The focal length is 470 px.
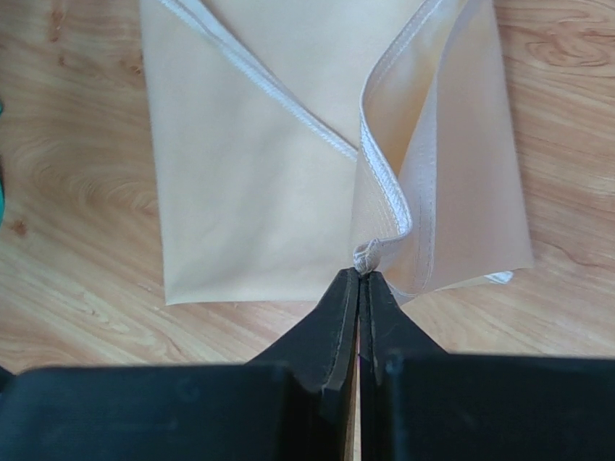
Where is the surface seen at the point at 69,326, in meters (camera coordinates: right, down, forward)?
(-0.189, 0.076, 0.394)

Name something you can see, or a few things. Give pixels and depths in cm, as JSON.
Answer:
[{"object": "napkin", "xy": [248, 184], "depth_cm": 33.3}]

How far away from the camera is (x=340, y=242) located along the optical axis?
308mm

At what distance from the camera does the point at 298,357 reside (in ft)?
0.263

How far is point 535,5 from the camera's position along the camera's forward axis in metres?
0.262

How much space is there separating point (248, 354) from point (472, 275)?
169mm

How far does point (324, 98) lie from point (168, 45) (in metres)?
0.131

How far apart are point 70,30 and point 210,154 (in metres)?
0.166

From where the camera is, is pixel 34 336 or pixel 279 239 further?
pixel 34 336

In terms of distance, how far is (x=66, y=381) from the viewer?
0.117 feet

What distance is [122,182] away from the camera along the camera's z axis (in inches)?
14.71

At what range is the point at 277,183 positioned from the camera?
324 mm

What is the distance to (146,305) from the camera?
1.200 feet

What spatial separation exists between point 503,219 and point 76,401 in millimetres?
256

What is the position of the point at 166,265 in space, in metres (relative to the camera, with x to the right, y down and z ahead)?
(-0.103, 0.026, 0.358)

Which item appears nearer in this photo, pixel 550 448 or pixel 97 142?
pixel 550 448

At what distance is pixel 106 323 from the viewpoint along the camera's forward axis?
0.380 m

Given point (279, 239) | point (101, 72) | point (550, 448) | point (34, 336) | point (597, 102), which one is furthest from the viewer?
point (34, 336)
